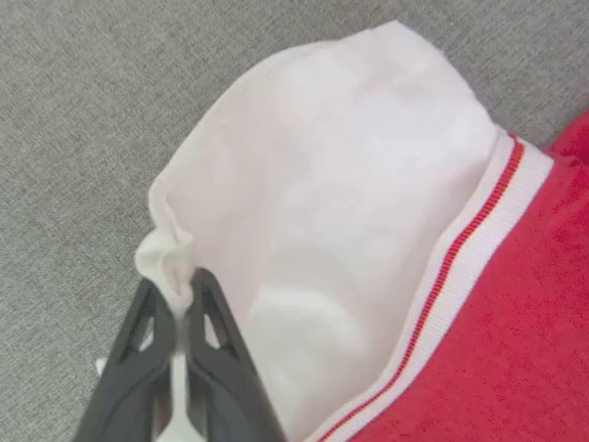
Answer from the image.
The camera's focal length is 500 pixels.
the spot at pixel (453, 68) range from camera: 0.179 m
3D distance between the white sleeve at (344, 193) and the spot at pixel (157, 40): 0.085 m
viewer distance to the white sleeve at (344, 193): 0.162 m
the spot at pixel (47, 109) depth from viewpoint: 0.167 m
